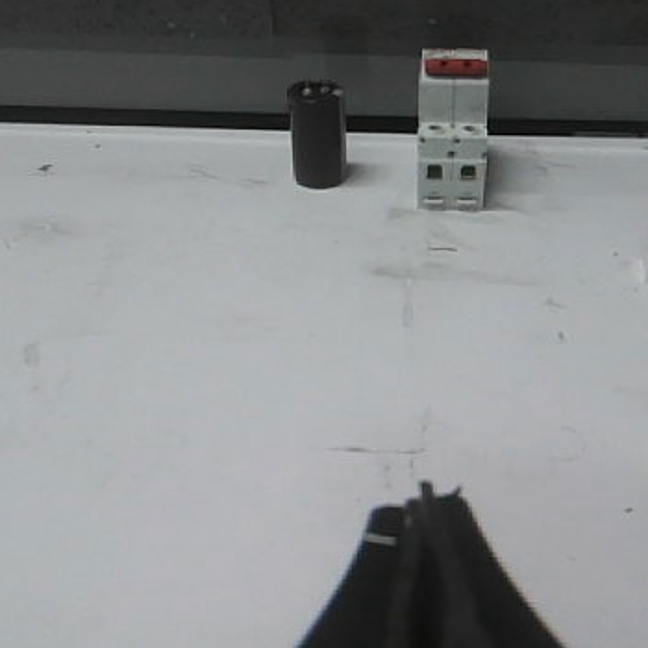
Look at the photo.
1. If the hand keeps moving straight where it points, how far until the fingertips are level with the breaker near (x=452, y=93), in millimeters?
Estimated 382 mm.
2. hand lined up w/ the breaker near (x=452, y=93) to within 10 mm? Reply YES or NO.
NO
